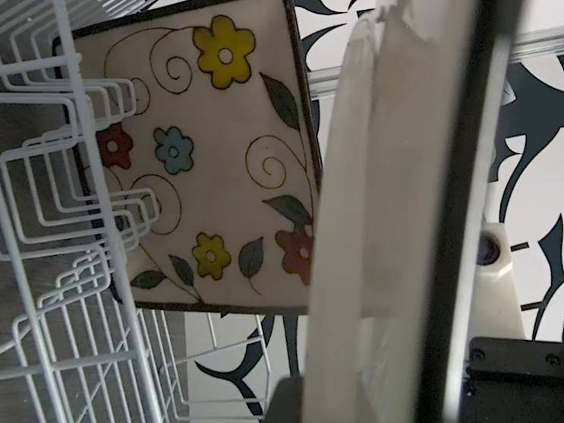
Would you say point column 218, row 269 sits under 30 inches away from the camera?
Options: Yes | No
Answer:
Yes
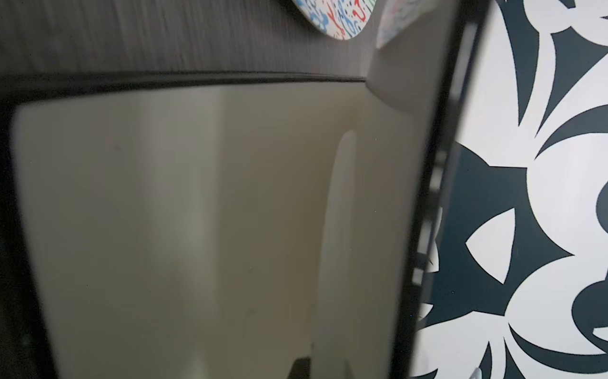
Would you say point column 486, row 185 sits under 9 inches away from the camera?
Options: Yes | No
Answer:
No
